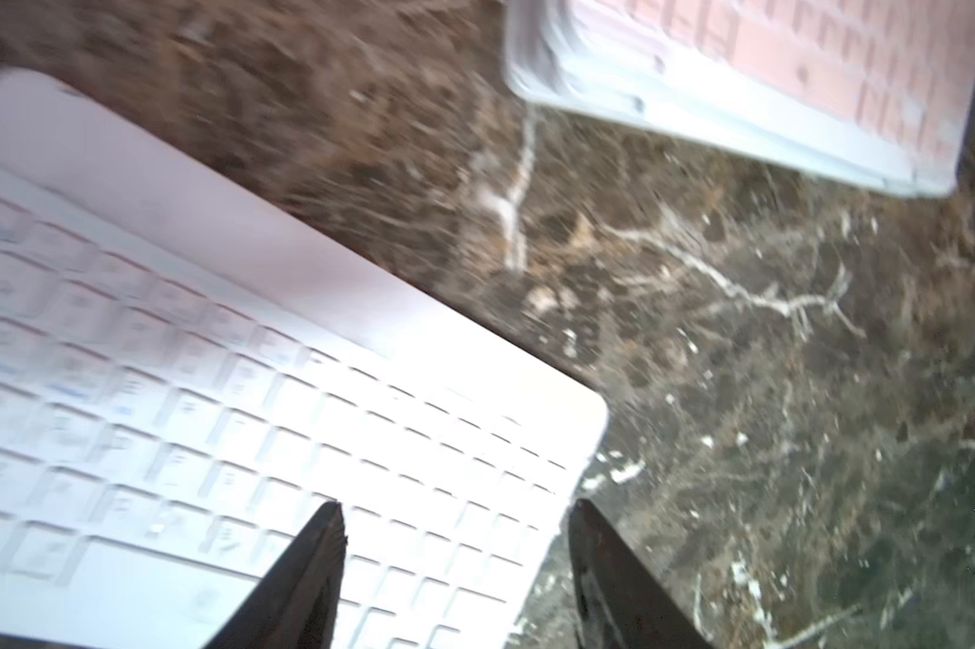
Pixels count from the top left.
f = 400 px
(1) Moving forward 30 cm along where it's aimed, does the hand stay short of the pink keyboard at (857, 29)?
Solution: no
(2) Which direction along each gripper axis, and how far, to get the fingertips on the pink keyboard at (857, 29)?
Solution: right: 17.0 cm, up: 10.6 cm, forward: 13.5 cm
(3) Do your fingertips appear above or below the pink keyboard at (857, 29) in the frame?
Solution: below
